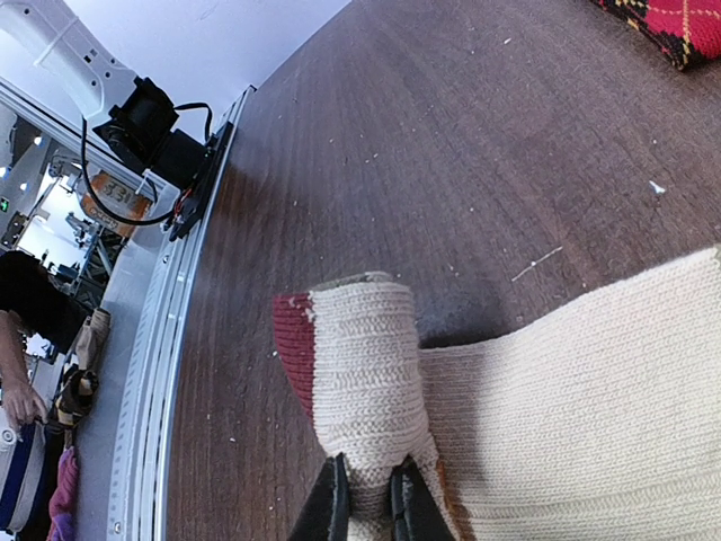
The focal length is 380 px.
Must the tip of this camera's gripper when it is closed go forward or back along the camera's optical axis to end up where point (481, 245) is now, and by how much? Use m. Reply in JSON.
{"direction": "forward", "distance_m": 0.022}

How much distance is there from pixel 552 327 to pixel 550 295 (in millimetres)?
11

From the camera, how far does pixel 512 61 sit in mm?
139

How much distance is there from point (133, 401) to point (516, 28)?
1.244 ft

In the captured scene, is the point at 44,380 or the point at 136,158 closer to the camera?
the point at 136,158

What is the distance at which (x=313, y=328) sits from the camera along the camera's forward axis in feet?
0.297

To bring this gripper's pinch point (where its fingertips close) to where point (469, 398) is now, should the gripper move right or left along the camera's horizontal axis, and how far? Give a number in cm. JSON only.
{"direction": "right", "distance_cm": 2.5}

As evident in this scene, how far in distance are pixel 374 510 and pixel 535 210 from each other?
0.090m

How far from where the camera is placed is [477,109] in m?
0.142

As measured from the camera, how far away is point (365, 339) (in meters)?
0.084

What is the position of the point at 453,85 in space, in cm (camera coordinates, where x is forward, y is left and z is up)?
(16.0, -4.0, 8.5)

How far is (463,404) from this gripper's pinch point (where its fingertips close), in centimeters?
3.1

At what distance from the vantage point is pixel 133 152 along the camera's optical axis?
14.06 inches

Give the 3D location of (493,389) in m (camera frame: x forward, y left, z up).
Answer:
(0.088, -0.032, -0.030)

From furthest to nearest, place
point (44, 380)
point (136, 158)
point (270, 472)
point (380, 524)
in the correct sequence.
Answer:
point (44, 380) > point (136, 158) > point (270, 472) > point (380, 524)

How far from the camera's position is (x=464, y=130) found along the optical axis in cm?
14.2

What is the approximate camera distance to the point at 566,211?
97mm

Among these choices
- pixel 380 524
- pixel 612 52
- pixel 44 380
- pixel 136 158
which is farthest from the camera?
pixel 44 380

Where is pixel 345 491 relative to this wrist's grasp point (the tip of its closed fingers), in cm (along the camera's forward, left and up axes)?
(-2.5, 0.6, 1.0)

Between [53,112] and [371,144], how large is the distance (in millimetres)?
727

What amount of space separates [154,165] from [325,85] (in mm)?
238

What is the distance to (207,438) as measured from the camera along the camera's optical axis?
0.176 meters

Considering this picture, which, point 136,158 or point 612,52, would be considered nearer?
point 612,52

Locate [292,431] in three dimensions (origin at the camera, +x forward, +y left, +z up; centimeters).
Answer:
(13.6, 2.8, -6.2)

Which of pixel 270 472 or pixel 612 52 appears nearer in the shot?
pixel 612 52

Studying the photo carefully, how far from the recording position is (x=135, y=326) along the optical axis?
0.370 m

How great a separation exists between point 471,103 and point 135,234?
0.727 m
